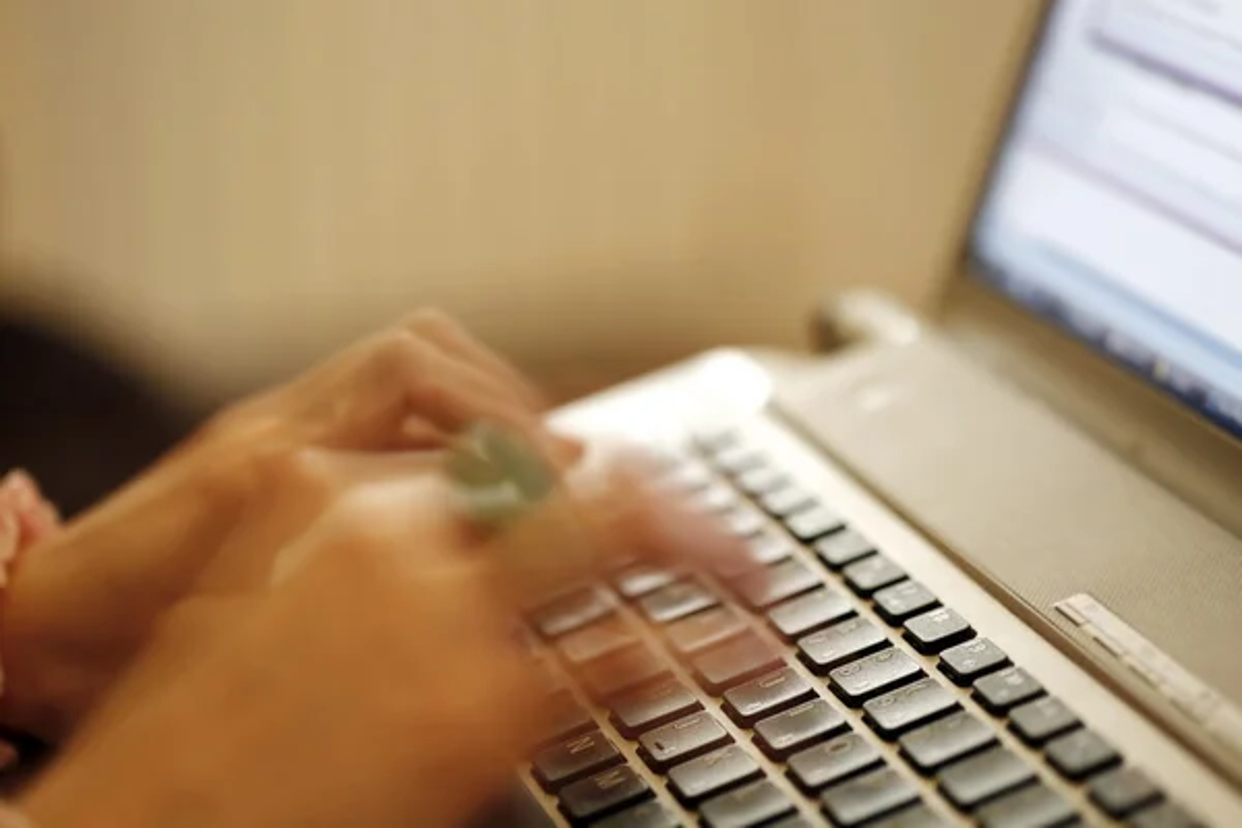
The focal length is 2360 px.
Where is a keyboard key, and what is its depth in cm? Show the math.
Position in the image: (766, 696)
Endpoints: (725, 711), (806, 682)
Size in the image = sqrt((806 - 725)**2 + (711 - 682)**2) = 86 px
Real size ~ 1.4 cm
Distance from the camera = focal length * real size / size in the image = 2360 * 1.4 / 86 = 38.4 cm
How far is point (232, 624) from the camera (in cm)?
38.2
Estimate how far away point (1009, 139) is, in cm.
46.7
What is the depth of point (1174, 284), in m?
0.428
